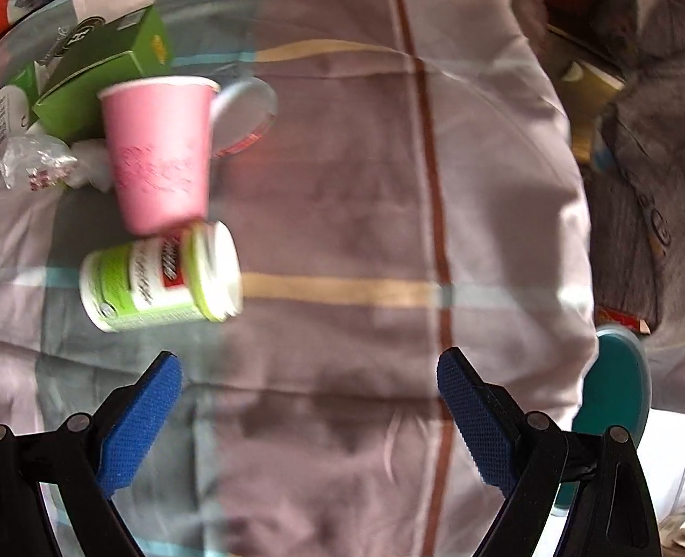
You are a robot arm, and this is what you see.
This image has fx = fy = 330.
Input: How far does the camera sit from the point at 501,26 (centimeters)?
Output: 22.5 cm from the camera.
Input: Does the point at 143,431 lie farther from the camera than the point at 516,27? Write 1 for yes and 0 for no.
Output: 0
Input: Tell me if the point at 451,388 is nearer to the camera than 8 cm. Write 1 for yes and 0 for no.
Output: 0
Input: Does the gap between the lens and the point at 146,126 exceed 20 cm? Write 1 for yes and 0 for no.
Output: 0
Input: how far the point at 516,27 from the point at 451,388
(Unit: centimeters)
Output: Approximately 34.1 cm.
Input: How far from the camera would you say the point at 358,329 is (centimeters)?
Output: Approximately 20.2 cm.
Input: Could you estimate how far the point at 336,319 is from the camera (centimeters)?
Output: The point at 336,319 sits about 20.2 cm away.
